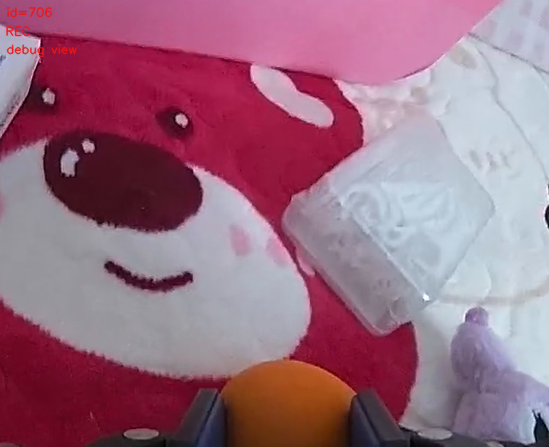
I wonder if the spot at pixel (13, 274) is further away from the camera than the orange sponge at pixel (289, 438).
Yep
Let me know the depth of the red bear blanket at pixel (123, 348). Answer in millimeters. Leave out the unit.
171
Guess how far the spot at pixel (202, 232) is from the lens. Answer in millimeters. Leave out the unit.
208
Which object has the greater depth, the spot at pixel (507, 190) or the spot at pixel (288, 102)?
spot at pixel (507, 190)
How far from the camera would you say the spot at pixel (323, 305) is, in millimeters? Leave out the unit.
220
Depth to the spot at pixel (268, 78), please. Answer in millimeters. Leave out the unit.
277
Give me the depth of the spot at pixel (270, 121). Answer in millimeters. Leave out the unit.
258
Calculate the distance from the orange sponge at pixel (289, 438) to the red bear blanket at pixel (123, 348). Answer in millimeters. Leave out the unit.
55
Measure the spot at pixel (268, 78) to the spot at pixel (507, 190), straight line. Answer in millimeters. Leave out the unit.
146
